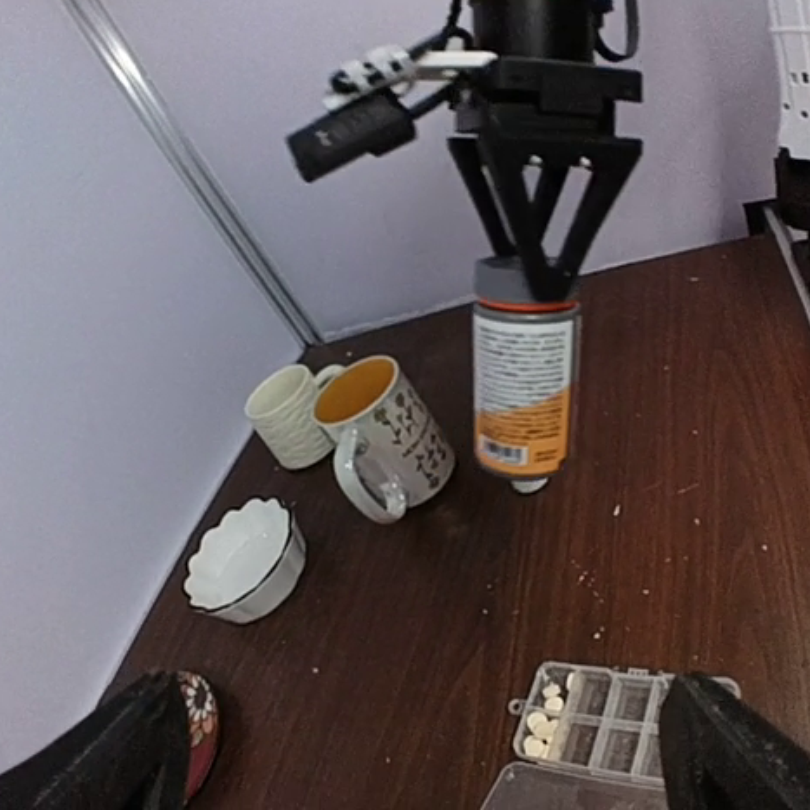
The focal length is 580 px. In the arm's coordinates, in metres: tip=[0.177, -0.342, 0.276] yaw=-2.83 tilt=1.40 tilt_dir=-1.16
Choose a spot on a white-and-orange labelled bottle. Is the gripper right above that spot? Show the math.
White-and-orange labelled bottle: at (526, 385)
Where the gripper would land: below the picture
Gap right in the picture ~ 0.017 m
Gap up in the picture ~ 0.178 m
Picture right, in the arm's axes = (cos(yaw), sin(yaw)) = (cos(-2.83), sin(-2.83)) = (-0.952, -0.307)
Picture up, in the arm's axes = (-sin(yaw), cos(yaw)) = (0.307, -0.952)
Move = gap right * picture right + gap up * picture up = 0.017 * (-0.952, -0.307) + 0.178 * (0.307, -0.952) = (0.038, -0.175) m
Target = tip + move = (0.177, -0.342) + (0.038, -0.175) = (0.215, -0.517) m
Length of the move = sqrt(0.038**2 + (-0.175)**2) = 0.179 m
Lined up (within 0.02 m)? 0.179 >= 0.02, so no
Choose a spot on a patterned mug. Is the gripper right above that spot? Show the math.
Patterned mug: at (378, 431)
Where the gripper would land: below the picture
Gap right in the picture ~ -0.124 m
Gap up in the picture ~ 0.330 m
Picture right, in the arm's axes = (cos(yaw), sin(yaw)) = (cos(-2.83), sin(-2.83)) = (-0.952, -0.307)
Picture up, in the arm's axes = (-sin(yaw), cos(yaw)) = (0.307, -0.952)
Move = gap right * picture right + gap up * picture up = -0.124 * (-0.952, -0.307) + 0.330 * (0.307, -0.952) = (0.219, -0.276) m
Target = tip + move = (0.177, -0.342) + (0.219, -0.276) = (0.396, -0.618) m
Length of the move = sqrt(0.219**2 + (-0.276)**2) = 0.352 m
Lined up (within 0.02 m)? 0.352 >= 0.02, so no
